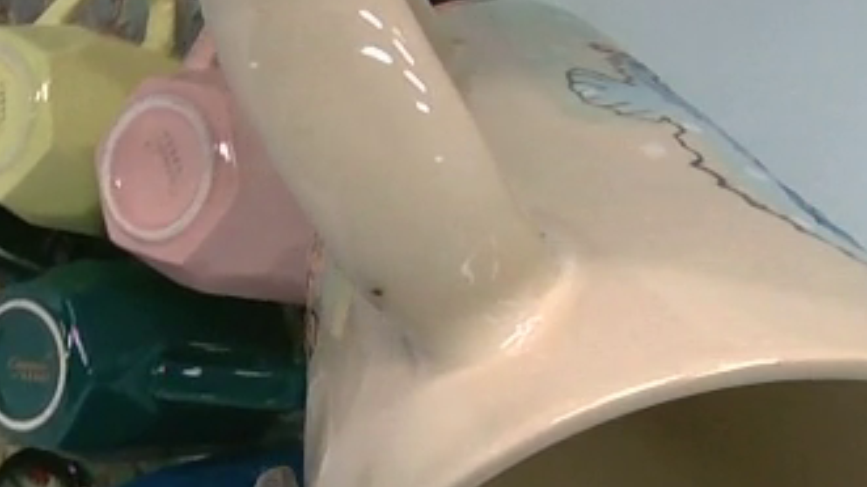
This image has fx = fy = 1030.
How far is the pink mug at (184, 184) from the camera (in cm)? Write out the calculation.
Real span ≈ 7.8 cm
Edge pixels: (134, 93), (246, 297)
Span in pixels = sqrt((246 - 134)^2 + (297 - 93)^2) = 233 px
Depth = focal length * real span / span in pixels = 1030 * 7.8 / 233 = 34.5 cm
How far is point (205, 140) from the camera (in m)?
0.319
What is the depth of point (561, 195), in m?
0.128
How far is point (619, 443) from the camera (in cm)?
17.5
